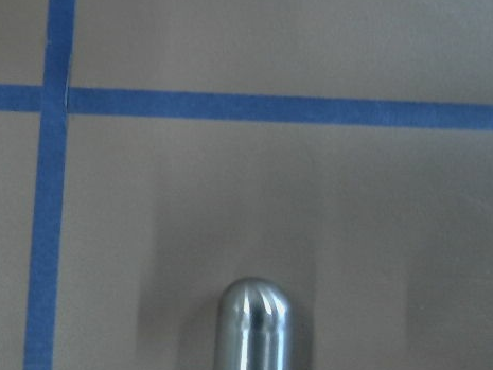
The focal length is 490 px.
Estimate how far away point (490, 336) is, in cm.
17.2
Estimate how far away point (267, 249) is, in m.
0.17
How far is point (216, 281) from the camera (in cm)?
17.2
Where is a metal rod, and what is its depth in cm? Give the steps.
Position in the image: (256, 322)
Edge pixels: (217, 329), (291, 333)
Size in pixels = √((291 − 217)² + (333 − 329)²) = 74 px
Actual size ≈ 2.4 cm
Distance from the camera = focal length × actual size / size in pixels = 490 × 2.4 / 74 = 15.9 cm
